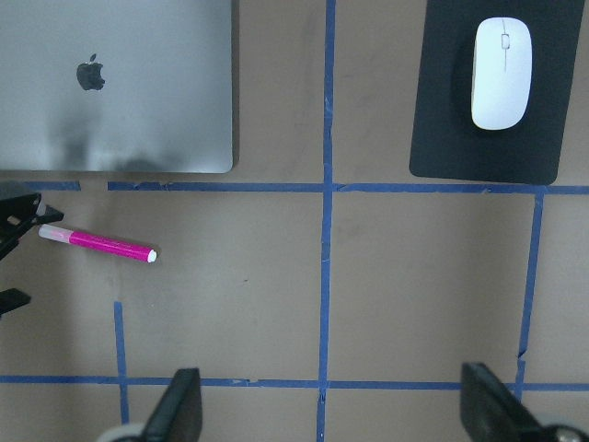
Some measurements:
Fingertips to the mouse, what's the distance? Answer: approx. 40.5 centimetres
